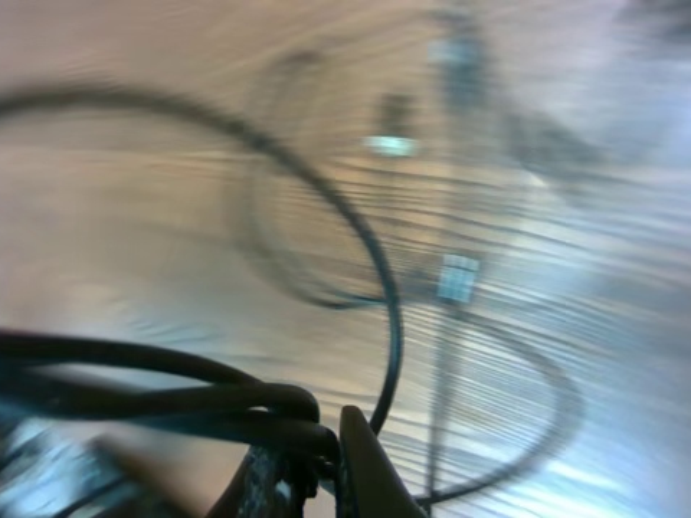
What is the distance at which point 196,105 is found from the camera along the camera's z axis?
1.344 feet

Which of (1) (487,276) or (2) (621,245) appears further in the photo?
(1) (487,276)

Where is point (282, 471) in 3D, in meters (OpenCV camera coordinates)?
(-0.009, 0.030, 0.066)

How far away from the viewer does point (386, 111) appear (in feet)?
0.990

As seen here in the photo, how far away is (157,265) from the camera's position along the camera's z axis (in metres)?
0.472

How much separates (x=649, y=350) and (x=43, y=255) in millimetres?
697

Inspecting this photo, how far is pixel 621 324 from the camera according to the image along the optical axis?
0.783ft

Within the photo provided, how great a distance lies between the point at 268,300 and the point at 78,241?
0.330 metres

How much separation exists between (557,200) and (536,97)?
0.056 meters

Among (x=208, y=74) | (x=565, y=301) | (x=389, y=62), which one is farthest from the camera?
(x=208, y=74)

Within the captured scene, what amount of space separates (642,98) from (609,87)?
0.052 ft

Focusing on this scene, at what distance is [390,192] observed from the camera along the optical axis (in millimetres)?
306

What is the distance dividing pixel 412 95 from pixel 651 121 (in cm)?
12.8

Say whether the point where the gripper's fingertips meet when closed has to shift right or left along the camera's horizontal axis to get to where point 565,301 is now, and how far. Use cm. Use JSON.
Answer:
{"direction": "right", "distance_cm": 12.0}

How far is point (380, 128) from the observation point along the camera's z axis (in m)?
0.305

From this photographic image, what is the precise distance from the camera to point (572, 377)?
0.255 m

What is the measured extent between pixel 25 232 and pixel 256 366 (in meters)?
0.486

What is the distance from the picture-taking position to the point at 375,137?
0.309 metres

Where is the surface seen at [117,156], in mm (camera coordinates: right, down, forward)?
(-246, -111, 493)

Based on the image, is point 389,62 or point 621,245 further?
point 389,62

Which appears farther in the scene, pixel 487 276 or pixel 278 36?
pixel 278 36

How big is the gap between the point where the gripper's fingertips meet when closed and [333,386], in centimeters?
26.7

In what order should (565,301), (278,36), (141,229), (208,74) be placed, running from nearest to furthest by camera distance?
(565,301)
(278,36)
(208,74)
(141,229)

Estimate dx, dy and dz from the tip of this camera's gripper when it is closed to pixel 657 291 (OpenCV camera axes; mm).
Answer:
(153, -19, 133)

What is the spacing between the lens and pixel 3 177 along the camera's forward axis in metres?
0.690

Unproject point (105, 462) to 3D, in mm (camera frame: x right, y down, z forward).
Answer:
(-282, 240, 539)

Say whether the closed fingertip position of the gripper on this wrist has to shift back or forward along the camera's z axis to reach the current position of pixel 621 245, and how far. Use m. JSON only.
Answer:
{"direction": "forward", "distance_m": 0.140}
